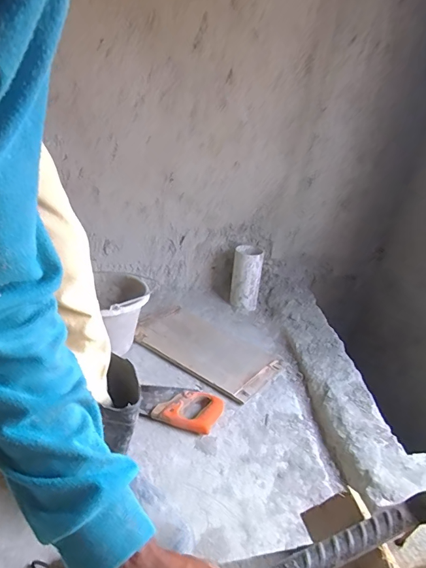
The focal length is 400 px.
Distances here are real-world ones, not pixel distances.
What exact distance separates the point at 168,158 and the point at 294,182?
1.279ft

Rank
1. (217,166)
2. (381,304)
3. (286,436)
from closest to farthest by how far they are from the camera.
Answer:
(286,436), (217,166), (381,304)

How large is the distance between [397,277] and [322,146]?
45.5 cm

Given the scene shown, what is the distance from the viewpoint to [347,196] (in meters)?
1.31

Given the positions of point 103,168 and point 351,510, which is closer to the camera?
point 351,510

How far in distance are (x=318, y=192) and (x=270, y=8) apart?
0.50m

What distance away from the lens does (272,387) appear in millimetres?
960

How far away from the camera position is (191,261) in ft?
4.17

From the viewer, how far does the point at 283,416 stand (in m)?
0.88

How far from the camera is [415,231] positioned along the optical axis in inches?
46.97

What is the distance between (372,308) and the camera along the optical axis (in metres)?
1.29

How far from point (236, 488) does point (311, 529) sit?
35.7 centimetres

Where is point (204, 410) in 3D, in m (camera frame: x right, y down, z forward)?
(-0.018, 0.270, 0.842)

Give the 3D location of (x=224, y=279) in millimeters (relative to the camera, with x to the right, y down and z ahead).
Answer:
(38, -13, 1335)

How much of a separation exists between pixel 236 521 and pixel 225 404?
0.896ft

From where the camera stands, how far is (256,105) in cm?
108.7

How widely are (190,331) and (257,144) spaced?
1.823 ft

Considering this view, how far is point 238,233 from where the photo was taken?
1.26 metres

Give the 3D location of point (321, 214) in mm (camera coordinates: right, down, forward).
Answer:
(342, -217, 1287)

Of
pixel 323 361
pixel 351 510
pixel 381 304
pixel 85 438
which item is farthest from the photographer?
pixel 381 304

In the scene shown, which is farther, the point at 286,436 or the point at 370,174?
the point at 370,174

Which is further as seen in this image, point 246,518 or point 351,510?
point 246,518

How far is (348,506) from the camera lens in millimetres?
374
